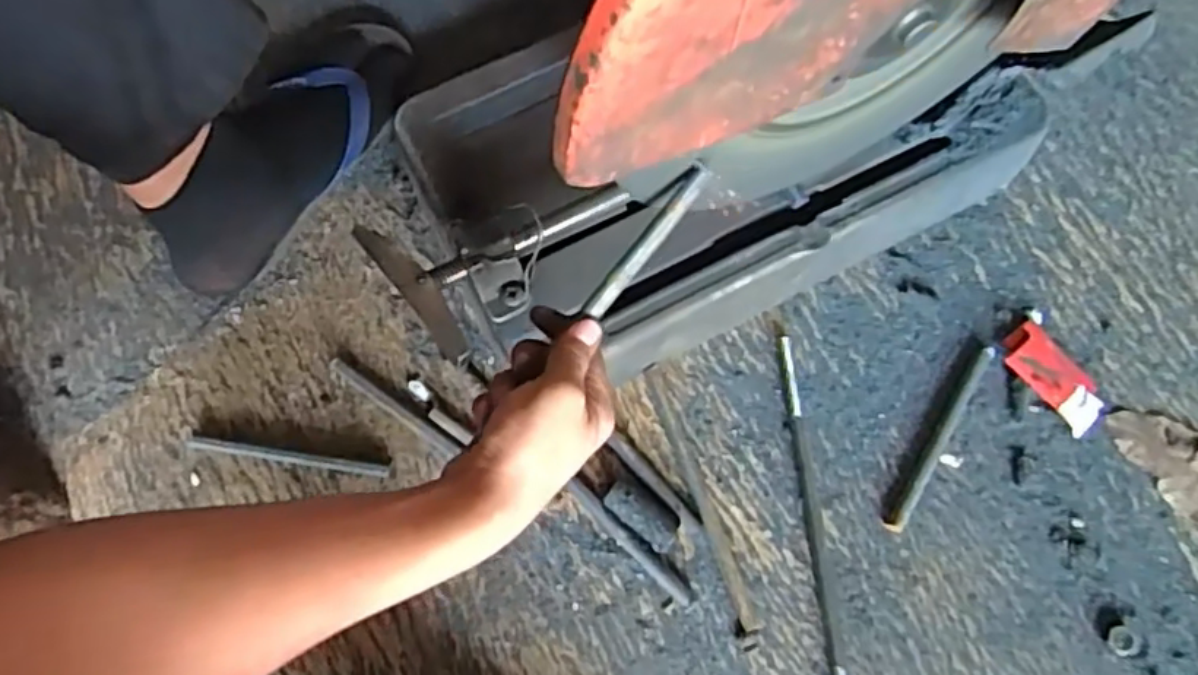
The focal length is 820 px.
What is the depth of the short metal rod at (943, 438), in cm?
60.7
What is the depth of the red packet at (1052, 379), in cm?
61.9
